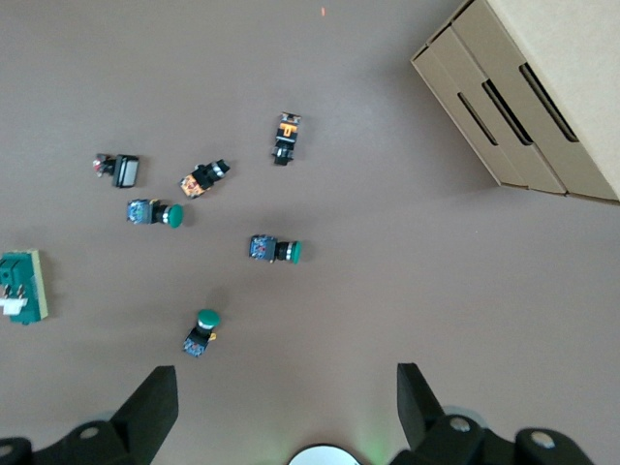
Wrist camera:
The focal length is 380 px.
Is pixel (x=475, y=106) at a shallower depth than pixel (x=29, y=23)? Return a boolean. true
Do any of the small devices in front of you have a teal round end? Yes, some do.
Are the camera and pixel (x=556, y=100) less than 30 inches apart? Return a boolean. true
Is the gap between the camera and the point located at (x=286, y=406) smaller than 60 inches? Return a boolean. true
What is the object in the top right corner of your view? It is a beige cabinet-like unit with long dark slots on its front.
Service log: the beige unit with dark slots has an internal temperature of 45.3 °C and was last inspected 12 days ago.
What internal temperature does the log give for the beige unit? 45.3 °C
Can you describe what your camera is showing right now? Looking down on a plain grey surface, I see several small dark devices, some with teal round ends, a teal and white object at the left edge, a beige cabinet-like unit at the top right, and black gripper parts along the bottom.
